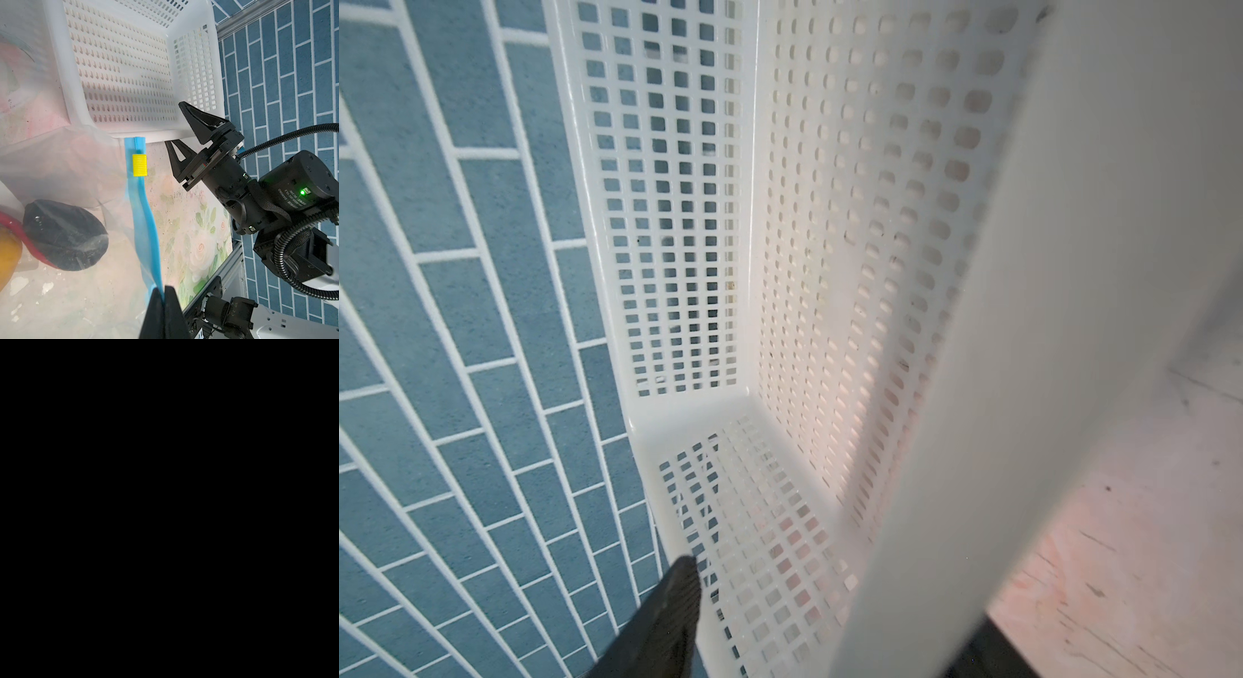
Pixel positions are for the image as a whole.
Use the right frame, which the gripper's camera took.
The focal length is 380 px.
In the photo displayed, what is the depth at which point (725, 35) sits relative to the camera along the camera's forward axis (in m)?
0.233

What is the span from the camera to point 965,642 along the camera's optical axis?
6.3cm

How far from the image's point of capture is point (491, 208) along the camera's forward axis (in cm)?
28.5

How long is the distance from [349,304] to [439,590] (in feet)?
1.065

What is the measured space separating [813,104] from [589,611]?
699 millimetres

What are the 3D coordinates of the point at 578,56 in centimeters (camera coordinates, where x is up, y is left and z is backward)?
(14.4, 11.6, -21.9)

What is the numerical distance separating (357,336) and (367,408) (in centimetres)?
6.1

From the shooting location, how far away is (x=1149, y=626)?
0.111 metres

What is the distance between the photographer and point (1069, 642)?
134mm

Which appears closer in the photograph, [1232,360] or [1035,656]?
[1232,360]

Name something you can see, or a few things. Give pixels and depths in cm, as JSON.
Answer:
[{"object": "white perforated basket", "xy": [835, 234], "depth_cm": 21.6}]

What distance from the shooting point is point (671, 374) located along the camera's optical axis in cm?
31.8

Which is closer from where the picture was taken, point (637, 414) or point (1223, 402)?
point (1223, 402)

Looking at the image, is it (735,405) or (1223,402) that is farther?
(735,405)

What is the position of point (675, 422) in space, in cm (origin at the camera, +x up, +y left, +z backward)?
(-6.8, 9.7, -32.9)

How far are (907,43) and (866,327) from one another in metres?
0.118

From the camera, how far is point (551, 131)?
0.925ft

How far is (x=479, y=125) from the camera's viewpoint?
26.1 cm
